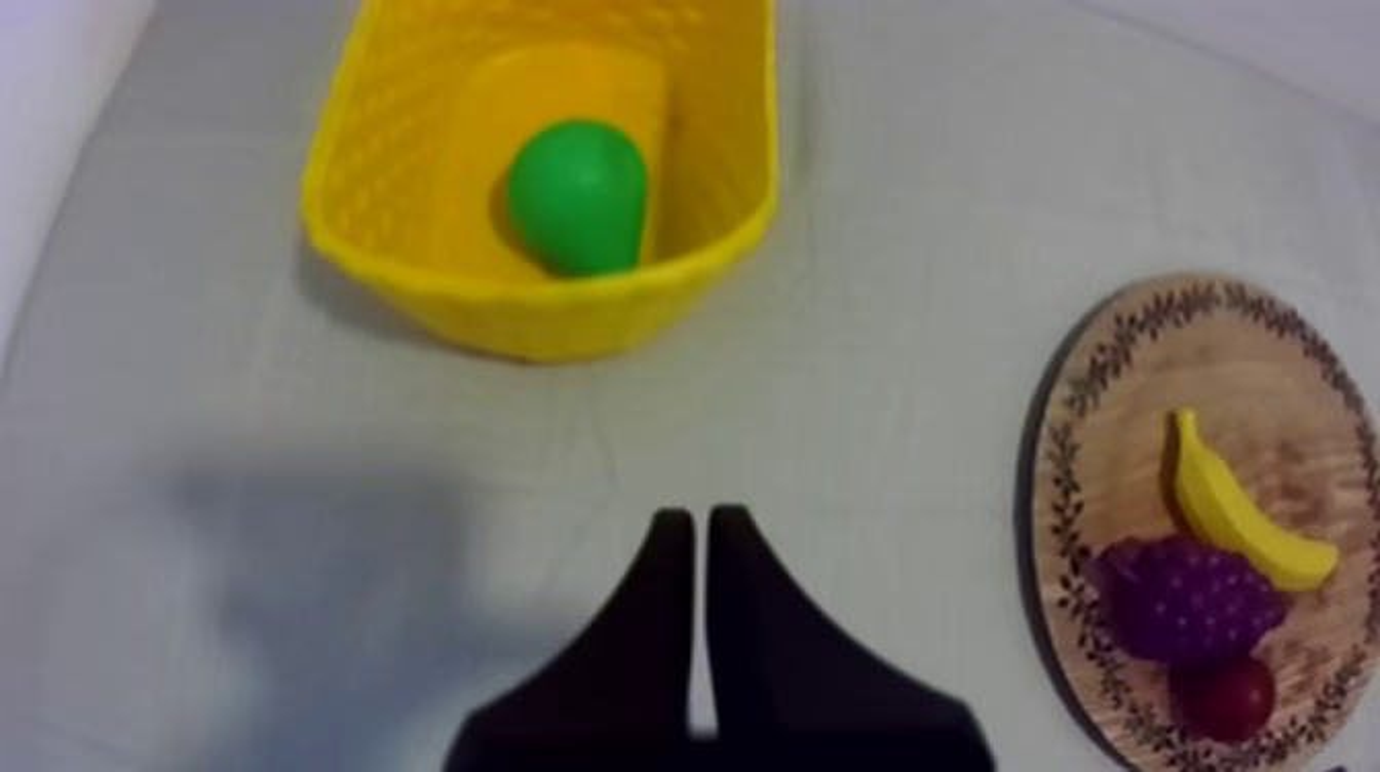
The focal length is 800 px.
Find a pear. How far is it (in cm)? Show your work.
Position in the image: (578, 194)
Endpoints: (508, 198), (647, 198)
Size in the image = 647 - 508 = 139 px
Physical size ≈ 6.8 cm
Distance from the camera = focal length * physical size / size in the image = 800 * 6.8 / 139 = 39.1 cm
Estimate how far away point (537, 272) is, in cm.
39.9
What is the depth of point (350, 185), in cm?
31.8
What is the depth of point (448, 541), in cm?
36.9
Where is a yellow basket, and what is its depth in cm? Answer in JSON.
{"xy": [539, 329], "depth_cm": 32.3}
